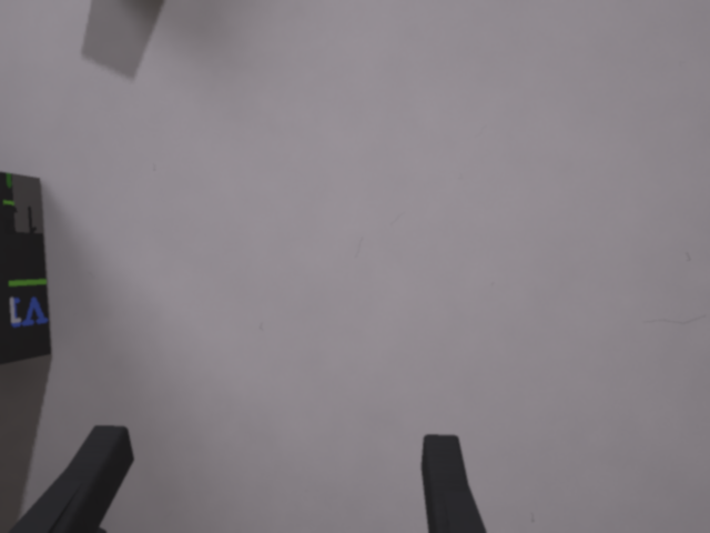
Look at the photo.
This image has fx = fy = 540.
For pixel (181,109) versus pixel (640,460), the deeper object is pixel (181,109).
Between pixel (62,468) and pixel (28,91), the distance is 0.144 meters.
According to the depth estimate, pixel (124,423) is 0.198 meters from the camera.
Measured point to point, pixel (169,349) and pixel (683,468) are 0.163 meters apart.
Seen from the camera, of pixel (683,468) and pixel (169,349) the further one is pixel (169,349).
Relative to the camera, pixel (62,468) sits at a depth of 0.207 meters.
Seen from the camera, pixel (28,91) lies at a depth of 0.208 meters.
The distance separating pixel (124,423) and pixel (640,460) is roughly 0.170 meters.
